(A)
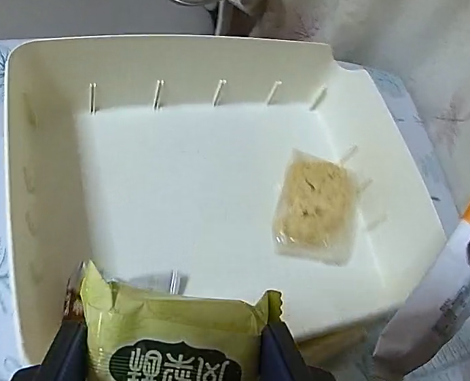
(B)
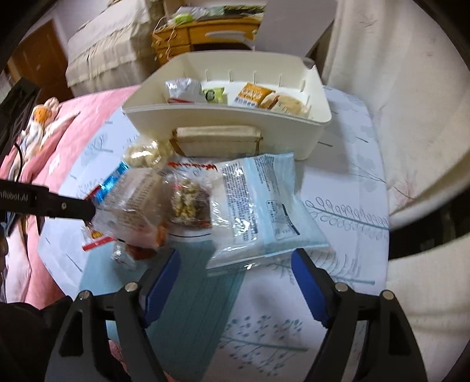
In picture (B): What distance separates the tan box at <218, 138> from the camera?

It's about 22.8 cm away.

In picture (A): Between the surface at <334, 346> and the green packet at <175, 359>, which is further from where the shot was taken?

My answer is the surface at <334, 346>.

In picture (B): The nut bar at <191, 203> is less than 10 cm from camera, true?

no

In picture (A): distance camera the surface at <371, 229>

It's 39.3 cm away.

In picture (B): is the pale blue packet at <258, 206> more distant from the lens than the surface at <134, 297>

yes

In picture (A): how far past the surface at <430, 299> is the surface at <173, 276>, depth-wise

My estimate is 13.3 cm.

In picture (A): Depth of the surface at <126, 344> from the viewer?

It's about 10.0 cm away.

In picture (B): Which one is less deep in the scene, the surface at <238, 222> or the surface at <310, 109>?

That would be the surface at <238, 222>.

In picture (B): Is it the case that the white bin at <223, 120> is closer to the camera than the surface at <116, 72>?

yes

